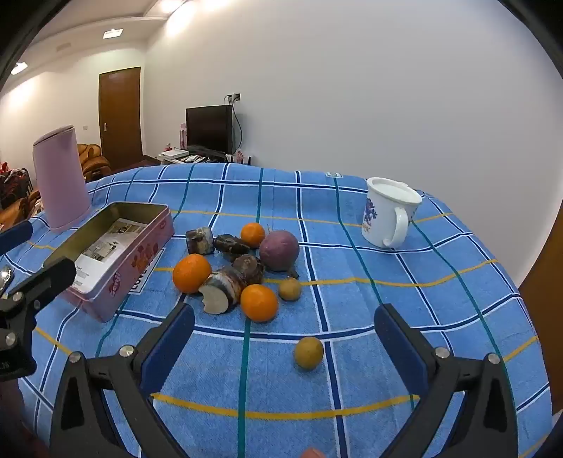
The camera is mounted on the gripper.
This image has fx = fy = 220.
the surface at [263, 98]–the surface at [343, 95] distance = 67.4 centimeters
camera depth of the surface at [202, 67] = 162.8 centimeters
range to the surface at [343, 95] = 105.5 centimeters
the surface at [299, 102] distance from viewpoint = 125.5 centimeters
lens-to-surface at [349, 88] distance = 101.1 centimeters
